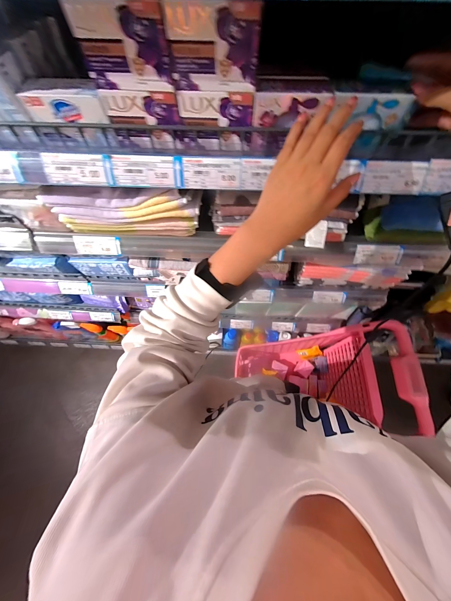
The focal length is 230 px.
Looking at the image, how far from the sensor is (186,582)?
0.412 ft

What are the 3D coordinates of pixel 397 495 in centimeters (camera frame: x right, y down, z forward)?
(12.3, 13.9, 16.2)

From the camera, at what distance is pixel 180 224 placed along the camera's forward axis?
0.437m

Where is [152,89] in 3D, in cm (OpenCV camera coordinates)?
(-8.4, -24.2, 26.2)

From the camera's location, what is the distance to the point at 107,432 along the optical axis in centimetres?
19.4

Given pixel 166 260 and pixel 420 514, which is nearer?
pixel 420 514

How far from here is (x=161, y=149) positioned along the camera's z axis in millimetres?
318

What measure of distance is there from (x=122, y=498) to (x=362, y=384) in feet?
2.695

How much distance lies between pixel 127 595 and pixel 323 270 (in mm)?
600

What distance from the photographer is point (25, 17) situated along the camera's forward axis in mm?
280

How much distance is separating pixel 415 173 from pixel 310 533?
16.52 inches

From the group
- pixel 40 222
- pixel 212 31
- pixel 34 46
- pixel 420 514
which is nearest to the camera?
pixel 420 514

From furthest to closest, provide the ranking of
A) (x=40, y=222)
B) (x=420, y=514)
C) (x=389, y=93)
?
1. (x=40, y=222)
2. (x=389, y=93)
3. (x=420, y=514)

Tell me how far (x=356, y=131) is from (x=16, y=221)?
2.022 feet

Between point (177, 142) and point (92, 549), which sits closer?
point (92, 549)

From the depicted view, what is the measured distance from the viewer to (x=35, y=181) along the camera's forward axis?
34.0 centimetres

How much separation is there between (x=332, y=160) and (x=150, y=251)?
1.358 ft

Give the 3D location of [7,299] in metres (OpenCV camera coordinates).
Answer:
(-0.843, -0.002, 0.880)

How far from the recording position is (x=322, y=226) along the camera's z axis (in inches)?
16.77

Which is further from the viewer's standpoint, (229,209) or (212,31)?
(229,209)

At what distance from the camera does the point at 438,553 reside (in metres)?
0.135

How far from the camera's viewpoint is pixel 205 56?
0.236m

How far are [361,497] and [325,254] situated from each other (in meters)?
0.474
